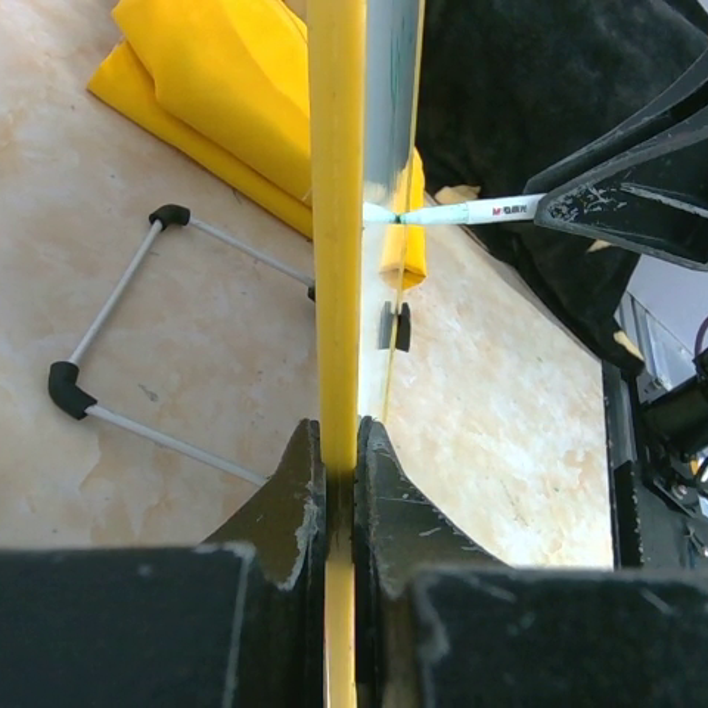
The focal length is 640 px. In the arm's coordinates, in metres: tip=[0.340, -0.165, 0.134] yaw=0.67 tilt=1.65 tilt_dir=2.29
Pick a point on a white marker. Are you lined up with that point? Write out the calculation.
White marker: at (512, 207)
Going straight down, the gripper lands at: (151, 625)
Error right in the image ≈ 0.075 m
Error up in the image ≈ 0.141 m
Image right, in the arm's axes = (cos(yaw), sin(yaw)) = (cos(0.67), sin(0.67)) = (0.784, 0.621)
Image up, in the arm's axes = (-sin(yaw), cos(yaw)) = (-0.621, 0.784)
Move = error right × image right + error up × image up = 0.075 × (0.784, 0.621) + 0.141 × (-0.621, 0.784) = (-0.029, 0.157) m
New position = tip + move = (0.340, -0.165) + (-0.029, 0.157) = (0.311, -0.008) m
Length of the move = √((-0.029)² + 0.157²) = 0.160 m
Lined up (within 0.02 m)? 0.160 ≥ 0.02, so no
